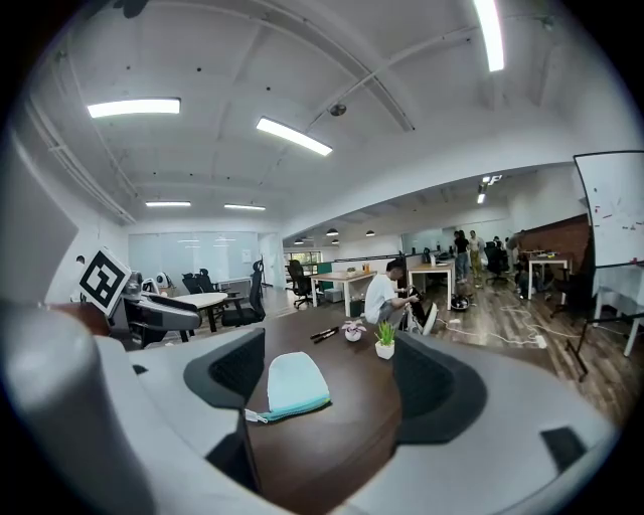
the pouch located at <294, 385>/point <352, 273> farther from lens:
point <352, 273>
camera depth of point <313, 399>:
27 cm
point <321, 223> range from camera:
429 cm
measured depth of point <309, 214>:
456 cm
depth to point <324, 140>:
272 cm
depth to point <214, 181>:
356 cm
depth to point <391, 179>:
261 cm
